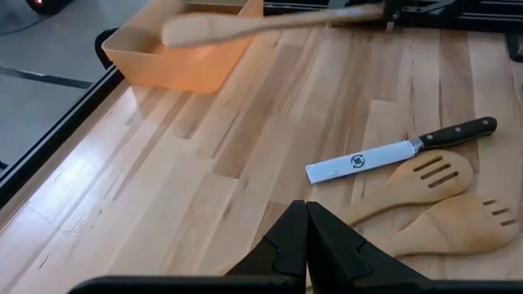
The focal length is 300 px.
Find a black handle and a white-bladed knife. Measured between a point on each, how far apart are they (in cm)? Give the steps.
Black handle: pixel (465, 132), depth ~ 35.0 cm
White-bladed knife: pixel (377, 157), depth ~ 34.9 cm
Difference in the image plane ~ 10.8 cm
Depth difference = 35.0 - 34.9 = 0.1 cm
Distance = sqrt(difference in the image plane**2 + depth difference**2) = sqrt(10.8**2 + 0.1**2) = 10.8 cm
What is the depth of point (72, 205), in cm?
35.9
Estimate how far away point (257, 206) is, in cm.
33.5
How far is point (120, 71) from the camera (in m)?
0.509
